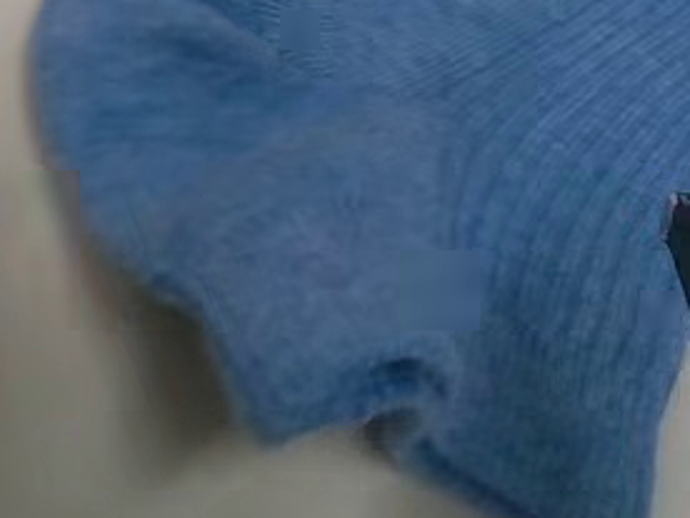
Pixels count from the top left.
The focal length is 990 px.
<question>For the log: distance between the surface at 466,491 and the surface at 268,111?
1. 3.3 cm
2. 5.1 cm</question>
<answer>2.</answer>
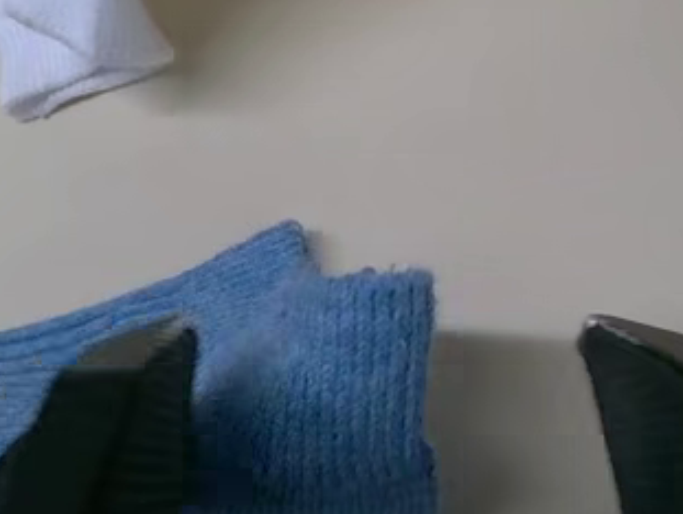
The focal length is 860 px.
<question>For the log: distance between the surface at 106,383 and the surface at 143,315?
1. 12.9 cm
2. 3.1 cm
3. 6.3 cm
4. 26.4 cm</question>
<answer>3.</answer>
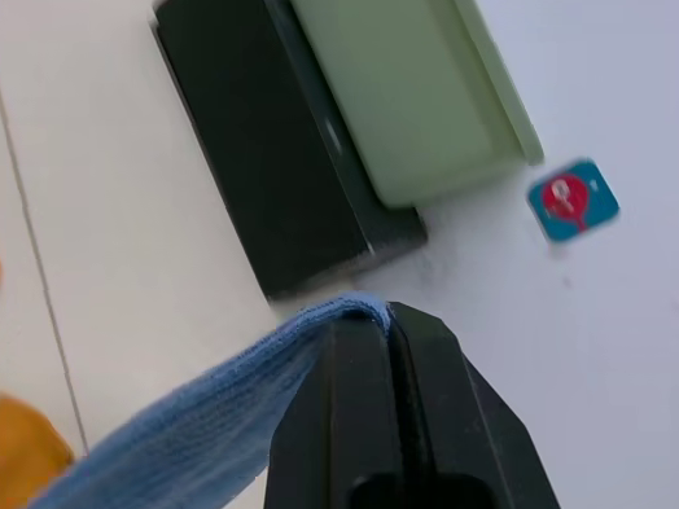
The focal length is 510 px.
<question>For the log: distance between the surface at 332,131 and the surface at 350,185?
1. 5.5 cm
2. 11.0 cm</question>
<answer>1.</answer>
